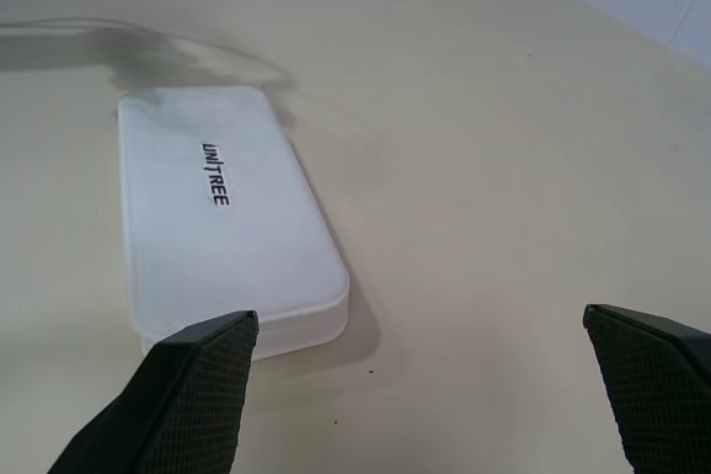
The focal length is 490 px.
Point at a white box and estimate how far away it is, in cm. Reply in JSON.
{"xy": [225, 232], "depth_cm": 19.3}
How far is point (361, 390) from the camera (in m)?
0.180
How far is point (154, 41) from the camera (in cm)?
34.6
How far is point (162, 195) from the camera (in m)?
0.203
